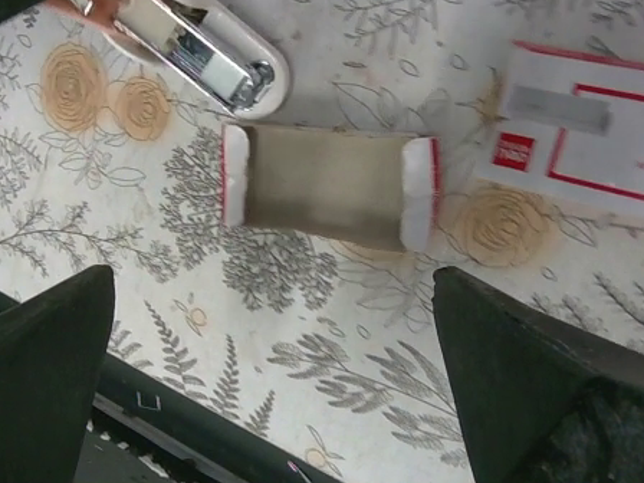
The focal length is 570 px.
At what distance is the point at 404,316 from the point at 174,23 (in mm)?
128

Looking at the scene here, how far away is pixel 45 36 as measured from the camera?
23.9cm

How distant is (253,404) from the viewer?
0.760ft

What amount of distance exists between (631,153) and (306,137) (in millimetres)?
99

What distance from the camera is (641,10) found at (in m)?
0.159

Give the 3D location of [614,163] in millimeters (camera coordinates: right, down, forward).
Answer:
(78, -21, 156)

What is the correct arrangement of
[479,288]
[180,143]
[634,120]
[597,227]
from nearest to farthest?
[479,288] → [634,120] → [597,227] → [180,143]

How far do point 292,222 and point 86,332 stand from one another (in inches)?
3.83

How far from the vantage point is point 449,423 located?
20.2cm

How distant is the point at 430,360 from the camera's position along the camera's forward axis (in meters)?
0.200

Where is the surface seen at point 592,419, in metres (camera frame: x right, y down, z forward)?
(0.035, 0.023, 0.078)

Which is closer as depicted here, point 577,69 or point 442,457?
point 577,69

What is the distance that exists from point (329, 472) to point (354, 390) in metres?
0.037

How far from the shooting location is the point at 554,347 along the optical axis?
3.68 inches

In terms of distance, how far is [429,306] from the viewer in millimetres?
197

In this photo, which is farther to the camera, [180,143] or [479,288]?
[180,143]

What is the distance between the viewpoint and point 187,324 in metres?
0.238

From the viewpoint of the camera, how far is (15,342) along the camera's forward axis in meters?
0.091

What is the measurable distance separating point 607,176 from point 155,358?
189 millimetres

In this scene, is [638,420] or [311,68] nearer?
[638,420]

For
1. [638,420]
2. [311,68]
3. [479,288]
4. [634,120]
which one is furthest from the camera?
[311,68]

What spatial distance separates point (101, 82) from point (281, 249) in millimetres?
108

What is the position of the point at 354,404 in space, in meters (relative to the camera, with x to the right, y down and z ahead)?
(0.012, 0.061, 0.215)
